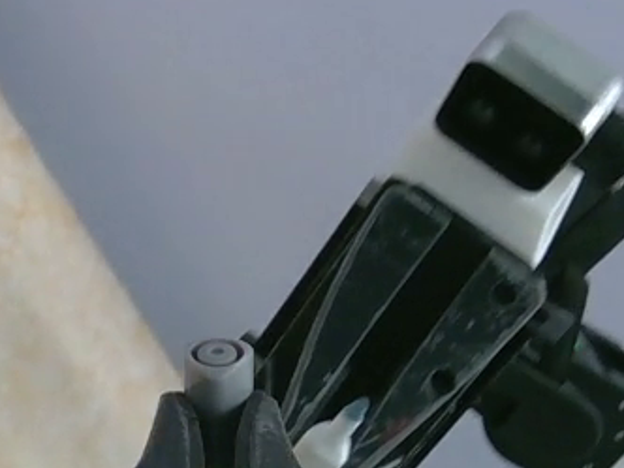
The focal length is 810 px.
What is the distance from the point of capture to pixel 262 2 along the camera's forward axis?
0.679 metres

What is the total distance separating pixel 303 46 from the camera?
2.243 ft

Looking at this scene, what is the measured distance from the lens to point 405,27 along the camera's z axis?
26.47 inches

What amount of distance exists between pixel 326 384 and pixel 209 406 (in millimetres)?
111

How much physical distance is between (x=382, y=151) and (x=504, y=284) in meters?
0.450

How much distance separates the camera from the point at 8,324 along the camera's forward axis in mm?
496

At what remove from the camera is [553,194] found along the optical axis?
27.2 cm

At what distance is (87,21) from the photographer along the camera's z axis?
695 mm

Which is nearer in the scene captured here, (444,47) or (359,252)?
(359,252)

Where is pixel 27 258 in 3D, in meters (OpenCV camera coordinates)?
(-0.200, 0.017, 0.553)

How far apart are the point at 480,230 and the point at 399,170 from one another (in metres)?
0.033

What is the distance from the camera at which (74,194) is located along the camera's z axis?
727mm

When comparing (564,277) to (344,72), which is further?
(344,72)

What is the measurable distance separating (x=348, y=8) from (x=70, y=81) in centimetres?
24.6

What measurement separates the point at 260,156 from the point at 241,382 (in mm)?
579

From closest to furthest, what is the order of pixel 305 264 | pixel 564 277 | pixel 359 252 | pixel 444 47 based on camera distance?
pixel 359 252 < pixel 564 277 < pixel 444 47 < pixel 305 264

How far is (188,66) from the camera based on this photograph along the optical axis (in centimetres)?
69.6

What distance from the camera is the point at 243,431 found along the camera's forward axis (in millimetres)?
119

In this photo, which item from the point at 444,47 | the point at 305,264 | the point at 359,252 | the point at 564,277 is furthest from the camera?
the point at 305,264

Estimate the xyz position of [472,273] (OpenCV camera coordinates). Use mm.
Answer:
(48, 13, 255)

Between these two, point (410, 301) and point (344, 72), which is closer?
point (410, 301)

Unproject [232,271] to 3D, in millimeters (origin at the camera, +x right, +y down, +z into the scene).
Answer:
(-74, 35, 732)
